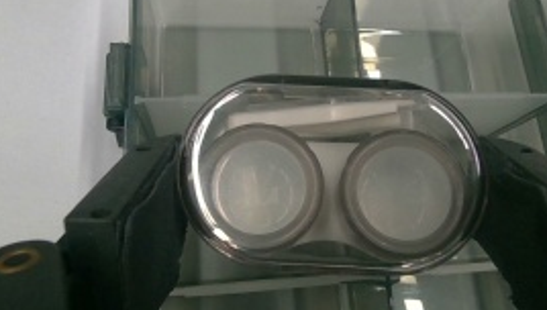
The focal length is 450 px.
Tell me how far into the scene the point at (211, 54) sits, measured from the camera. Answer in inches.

Somewhere near 6.5 inches.

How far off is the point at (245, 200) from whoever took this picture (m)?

I'd estimate 0.078 meters.

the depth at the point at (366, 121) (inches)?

The depth is 3.4 inches.

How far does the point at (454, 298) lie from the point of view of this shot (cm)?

That's 15.4 centimeters.

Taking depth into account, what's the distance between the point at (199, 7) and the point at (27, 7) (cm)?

6.5 centimeters

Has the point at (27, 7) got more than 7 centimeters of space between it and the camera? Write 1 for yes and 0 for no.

1

